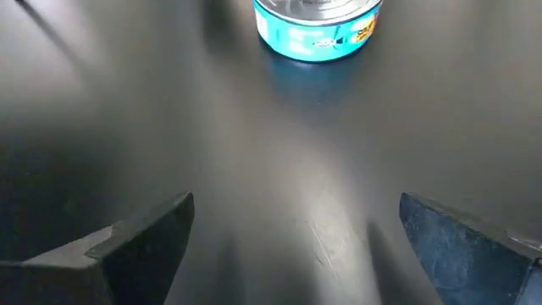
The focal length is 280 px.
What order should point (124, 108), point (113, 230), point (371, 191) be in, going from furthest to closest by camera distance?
point (124, 108), point (371, 191), point (113, 230)

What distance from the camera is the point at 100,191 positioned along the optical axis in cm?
15.3

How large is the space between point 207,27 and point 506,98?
0.198 meters

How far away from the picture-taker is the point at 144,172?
0.511 ft

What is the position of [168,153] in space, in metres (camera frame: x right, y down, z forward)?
(-0.061, -0.001, 0.160)

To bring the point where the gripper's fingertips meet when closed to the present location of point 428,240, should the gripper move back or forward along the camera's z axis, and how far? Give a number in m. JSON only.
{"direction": "back", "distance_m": 0.020}

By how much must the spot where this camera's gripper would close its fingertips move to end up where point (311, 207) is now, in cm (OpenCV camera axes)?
(1.0, 0.8, 3.3)

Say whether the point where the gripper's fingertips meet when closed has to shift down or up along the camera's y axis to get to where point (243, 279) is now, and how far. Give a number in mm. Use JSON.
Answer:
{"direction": "down", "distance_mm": 41}

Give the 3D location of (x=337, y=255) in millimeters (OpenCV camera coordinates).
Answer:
(31, 49, 133)

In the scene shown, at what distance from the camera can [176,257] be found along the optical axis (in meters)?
0.092

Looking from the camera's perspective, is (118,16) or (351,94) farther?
(118,16)

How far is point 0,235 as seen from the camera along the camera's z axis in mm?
146

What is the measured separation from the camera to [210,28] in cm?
19.7

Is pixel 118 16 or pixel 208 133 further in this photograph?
pixel 118 16

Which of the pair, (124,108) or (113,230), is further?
(124,108)

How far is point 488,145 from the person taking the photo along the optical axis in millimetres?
150

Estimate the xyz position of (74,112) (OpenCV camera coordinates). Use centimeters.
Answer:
(-12.9, -2.8, 17.5)

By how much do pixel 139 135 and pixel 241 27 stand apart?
10.3cm

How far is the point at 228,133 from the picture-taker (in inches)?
6.39

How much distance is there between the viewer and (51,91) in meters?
0.183

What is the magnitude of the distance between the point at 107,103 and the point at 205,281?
128 mm

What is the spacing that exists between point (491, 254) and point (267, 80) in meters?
0.143

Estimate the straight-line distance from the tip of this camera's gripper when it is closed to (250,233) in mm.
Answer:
42

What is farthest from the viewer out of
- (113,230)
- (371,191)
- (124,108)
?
(124,108)

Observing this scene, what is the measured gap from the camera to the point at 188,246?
13.9 cm

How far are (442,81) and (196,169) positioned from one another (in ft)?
0.518
